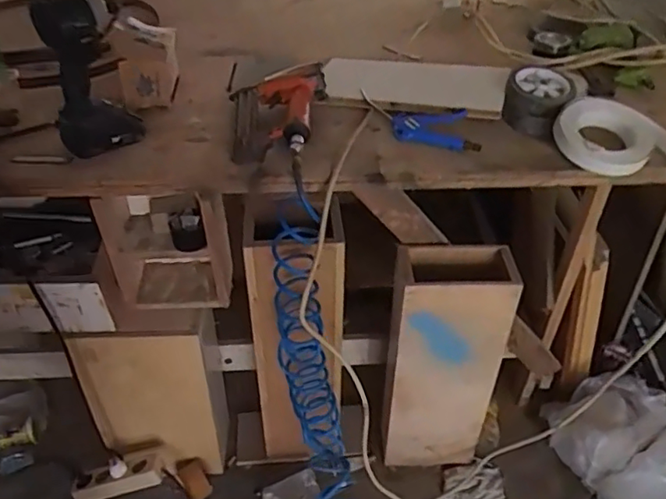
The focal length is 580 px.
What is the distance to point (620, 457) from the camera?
1334 millimetres

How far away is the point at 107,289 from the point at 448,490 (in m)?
0.898

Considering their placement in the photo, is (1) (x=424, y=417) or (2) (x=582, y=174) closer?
(2) (x=582, y=174)

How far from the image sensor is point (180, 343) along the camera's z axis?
1151 mm

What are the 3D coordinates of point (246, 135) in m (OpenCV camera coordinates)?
(-0.146, -0.191, 0.976)

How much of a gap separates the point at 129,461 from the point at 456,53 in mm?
1203

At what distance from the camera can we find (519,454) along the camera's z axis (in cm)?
142.0

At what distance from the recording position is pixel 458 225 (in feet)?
6.625

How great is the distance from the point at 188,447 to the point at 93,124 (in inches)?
30.28

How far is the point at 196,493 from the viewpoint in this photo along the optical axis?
135.0 cm

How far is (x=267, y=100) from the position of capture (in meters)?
1.052

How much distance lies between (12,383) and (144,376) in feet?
1.818

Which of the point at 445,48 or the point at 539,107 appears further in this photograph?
the point at 445,48

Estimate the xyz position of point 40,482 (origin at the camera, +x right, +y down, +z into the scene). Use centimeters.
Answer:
(-70.0, 55.6, 139.3)

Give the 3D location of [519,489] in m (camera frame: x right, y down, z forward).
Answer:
(0.443, 0.569, 1.384)

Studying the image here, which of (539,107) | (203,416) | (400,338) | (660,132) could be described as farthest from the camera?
(203,416)

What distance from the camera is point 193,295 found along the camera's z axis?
1113mm

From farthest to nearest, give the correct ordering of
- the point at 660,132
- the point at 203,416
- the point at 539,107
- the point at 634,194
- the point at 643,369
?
the point at 643,369, the point at 634,194, the point at 203,416, the point at 539,107, the point at 660,132

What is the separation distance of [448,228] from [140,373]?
119.9cm

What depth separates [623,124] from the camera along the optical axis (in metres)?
0.940

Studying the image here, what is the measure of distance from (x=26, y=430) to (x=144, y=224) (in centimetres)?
76.2

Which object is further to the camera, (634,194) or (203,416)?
(634,194)

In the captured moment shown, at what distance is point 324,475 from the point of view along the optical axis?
4.392ft
